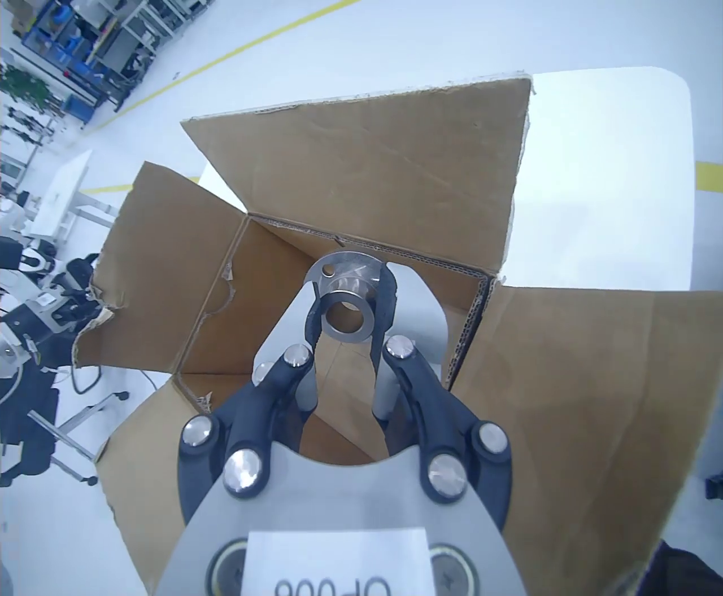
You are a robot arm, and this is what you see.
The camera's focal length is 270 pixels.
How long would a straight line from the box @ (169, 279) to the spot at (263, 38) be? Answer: Best guess: 9.6 ft.
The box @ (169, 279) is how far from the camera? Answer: It's about 1.0 ft away.
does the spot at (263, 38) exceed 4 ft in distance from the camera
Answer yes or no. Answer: yes
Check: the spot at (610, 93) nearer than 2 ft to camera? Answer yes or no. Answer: yes
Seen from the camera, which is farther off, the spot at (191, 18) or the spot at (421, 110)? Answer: Farther: the spot at (191, 18)
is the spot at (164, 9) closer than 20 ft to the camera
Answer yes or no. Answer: yes
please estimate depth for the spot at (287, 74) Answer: The camera is 6.1 ft from the spot at (287, 74).
